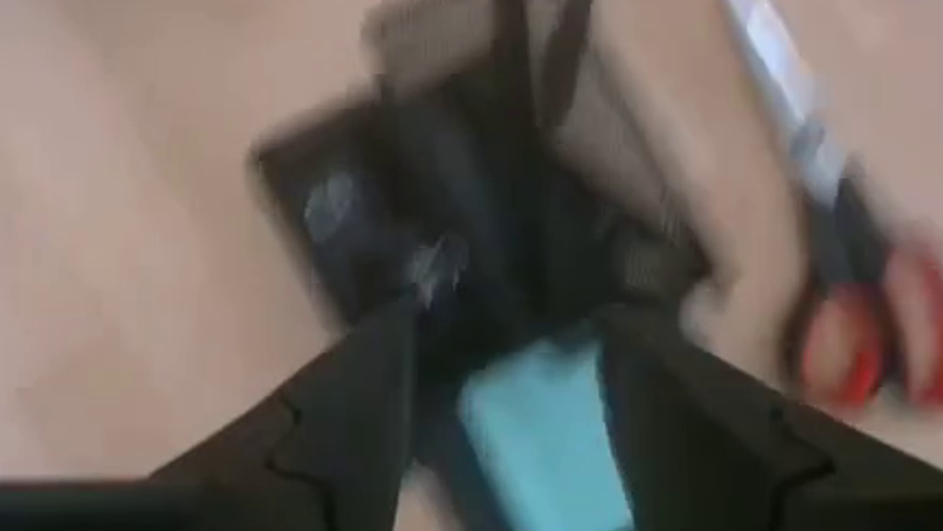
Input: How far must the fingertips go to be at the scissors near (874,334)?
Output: 9.1 inches
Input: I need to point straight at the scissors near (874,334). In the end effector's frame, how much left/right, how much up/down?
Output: right: 6.1 inches / down: 3.2 inches
